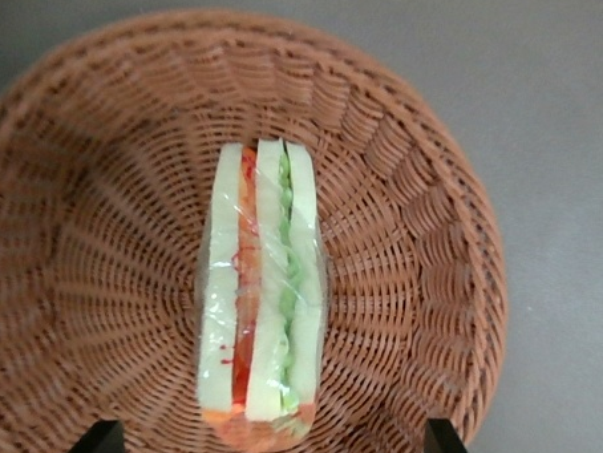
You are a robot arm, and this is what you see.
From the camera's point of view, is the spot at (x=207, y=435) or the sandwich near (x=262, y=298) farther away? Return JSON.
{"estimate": "spot at (x=207, y=435)"}
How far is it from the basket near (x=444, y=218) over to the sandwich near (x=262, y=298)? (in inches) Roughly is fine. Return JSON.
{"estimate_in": 4}
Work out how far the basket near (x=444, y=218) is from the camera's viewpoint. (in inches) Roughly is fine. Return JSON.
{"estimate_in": 10}
